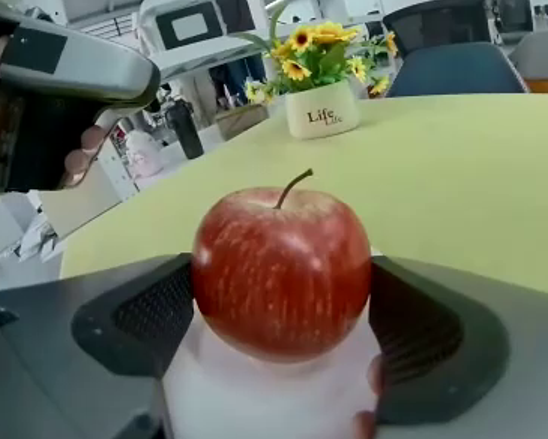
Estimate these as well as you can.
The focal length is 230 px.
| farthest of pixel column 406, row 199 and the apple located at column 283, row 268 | pixel column 406, row 199 |
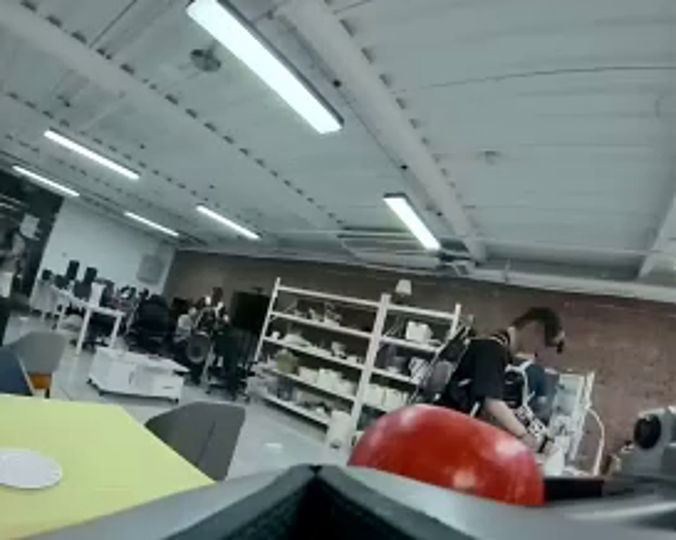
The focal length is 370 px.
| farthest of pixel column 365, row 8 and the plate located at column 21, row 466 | pixel column 365, row 8 |
